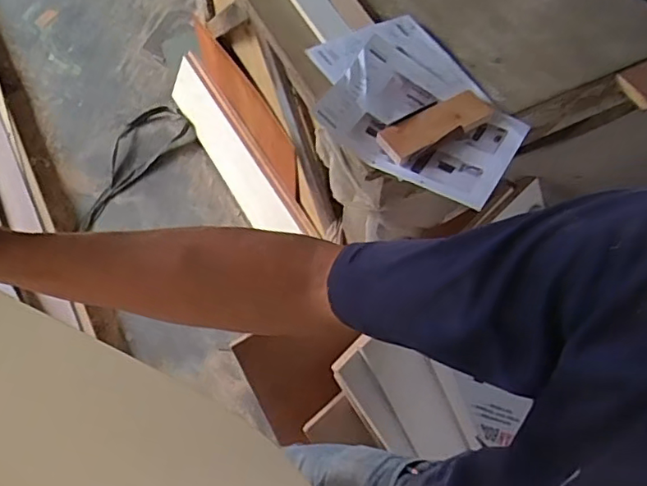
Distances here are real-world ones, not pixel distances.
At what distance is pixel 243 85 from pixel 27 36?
1.077m

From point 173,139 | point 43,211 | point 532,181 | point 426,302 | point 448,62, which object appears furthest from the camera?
point 173,139

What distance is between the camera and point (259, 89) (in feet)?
4.736

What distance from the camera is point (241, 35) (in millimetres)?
1417

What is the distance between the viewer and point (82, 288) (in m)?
0.424

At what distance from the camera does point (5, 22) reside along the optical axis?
83.50 inches

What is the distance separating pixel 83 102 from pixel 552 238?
1.883m

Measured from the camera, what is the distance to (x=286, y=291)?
0.422 m

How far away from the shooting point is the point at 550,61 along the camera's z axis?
3.046ft

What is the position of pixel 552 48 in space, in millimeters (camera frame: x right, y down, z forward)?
(378, -321, 939)

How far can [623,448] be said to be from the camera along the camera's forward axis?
10.32 inches

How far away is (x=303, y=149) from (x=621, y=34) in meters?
0.602

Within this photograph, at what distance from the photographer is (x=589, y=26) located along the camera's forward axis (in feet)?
3.128

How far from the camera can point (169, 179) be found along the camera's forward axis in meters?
1.718

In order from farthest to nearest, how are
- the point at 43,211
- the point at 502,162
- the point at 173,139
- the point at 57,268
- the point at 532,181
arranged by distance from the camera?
the point at 173,139
the point at 43,211
the point at 532,181
the point at 502,162
the point at 57,268

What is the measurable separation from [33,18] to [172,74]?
2.118 feet

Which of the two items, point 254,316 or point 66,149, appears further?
point 66,149

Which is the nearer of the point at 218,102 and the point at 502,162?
the point at 502,162

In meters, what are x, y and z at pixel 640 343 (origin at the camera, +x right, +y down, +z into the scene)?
(0.142, 0.045, 0.254)

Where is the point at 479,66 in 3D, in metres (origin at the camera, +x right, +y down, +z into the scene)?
(0.257, -0.289, 0.934)

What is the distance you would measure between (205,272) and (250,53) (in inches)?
43.59

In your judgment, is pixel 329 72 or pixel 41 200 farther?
pixel 41 200

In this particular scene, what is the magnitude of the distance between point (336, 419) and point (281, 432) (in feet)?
0.355
